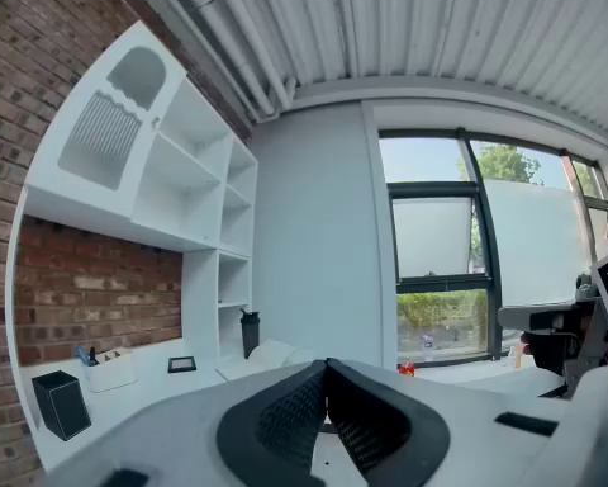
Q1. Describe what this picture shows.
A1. A wide-angle view past a dark gripper shows a room with a white desk and shelving unit against a brick wall, and large windows on the right.

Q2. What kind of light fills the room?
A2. Daylight from the windows

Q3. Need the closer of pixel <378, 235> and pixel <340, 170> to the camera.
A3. Pixel <378, 235>

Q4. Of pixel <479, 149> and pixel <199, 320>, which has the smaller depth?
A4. Pixel <199, 320>

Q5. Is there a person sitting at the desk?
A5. No, nobody is there.

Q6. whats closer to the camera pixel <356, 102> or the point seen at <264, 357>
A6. The point seen at <264, 357>

